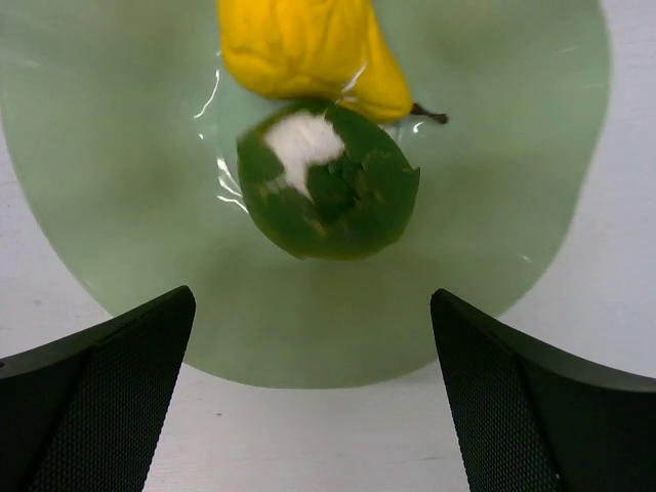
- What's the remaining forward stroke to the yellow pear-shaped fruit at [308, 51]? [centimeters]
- The yellow pear-shaped fruit at [308, 51] is 6.2 centimeters ahead.
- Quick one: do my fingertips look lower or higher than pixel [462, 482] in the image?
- The fingertips are higher in the image.
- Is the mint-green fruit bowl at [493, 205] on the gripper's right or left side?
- Right, judging by the image.
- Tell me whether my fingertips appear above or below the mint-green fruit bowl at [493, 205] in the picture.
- The fingertips appear below the mint-green fruit bowl at [493, 205] in the picture.
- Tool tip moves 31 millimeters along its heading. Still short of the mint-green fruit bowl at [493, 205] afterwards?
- Yes.
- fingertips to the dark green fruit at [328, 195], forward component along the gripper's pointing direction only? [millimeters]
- 36 millimeters in the pointing direction.
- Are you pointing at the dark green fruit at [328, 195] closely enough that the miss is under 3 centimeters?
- Yes.
